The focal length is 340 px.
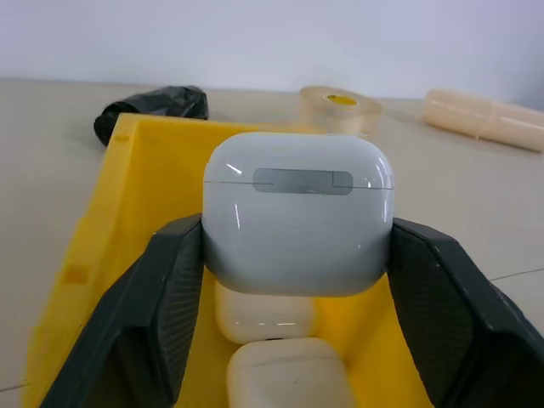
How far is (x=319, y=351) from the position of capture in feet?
0.582

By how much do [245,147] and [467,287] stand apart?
0.199ft

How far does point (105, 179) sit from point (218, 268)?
90mm

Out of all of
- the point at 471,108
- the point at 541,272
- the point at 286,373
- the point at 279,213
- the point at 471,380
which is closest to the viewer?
the point at 471,380

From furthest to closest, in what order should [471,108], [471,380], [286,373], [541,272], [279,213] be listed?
[471,108], [541,272], [286,373], [279,213], [471,380]

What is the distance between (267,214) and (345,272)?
0.082ft

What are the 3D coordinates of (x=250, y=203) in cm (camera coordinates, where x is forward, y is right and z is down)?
(8.6, -0.5, 0.0)

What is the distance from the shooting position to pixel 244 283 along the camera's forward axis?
0.292 ft

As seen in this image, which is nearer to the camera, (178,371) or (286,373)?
(178,371)

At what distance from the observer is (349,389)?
0.535 feet

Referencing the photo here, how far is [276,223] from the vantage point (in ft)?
0.281

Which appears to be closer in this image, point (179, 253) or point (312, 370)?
point (179, 253)

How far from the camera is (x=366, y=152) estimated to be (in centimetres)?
8.9

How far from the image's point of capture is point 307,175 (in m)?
0.086

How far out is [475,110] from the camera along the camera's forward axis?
58.6 cm

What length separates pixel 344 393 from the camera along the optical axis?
0.159 meters

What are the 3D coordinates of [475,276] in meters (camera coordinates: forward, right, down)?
(0.063, 0.039, 0.014)

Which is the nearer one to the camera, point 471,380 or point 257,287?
point 471,380

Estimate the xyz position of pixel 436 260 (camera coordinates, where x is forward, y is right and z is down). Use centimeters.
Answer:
(6.8, 3.4, 1.1)

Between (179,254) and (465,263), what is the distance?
60 millimetres

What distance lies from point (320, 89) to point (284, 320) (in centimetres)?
41.5

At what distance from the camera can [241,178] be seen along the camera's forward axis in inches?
3.42

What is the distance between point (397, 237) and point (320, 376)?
0.108m
